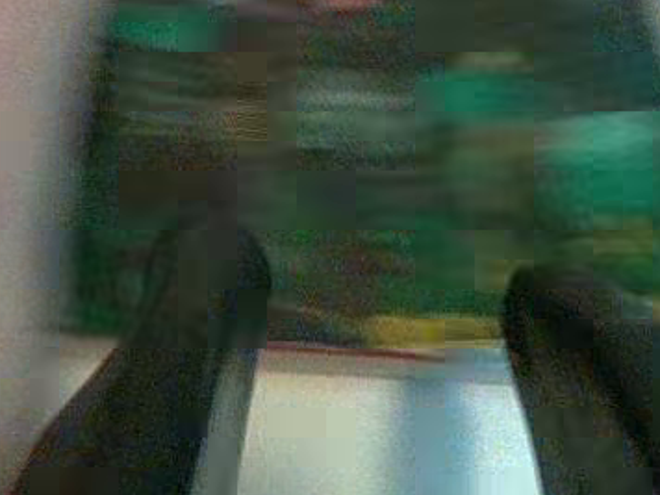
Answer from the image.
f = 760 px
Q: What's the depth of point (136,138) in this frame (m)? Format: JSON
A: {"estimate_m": 0.140}
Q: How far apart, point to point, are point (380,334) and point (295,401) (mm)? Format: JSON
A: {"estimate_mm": 19}
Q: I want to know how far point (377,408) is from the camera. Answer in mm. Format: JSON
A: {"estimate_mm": 129}
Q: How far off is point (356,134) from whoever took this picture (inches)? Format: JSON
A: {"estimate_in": 5.8}
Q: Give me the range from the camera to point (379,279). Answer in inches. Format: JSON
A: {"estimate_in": 5.3}
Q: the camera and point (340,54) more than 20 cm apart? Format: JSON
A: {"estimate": false}
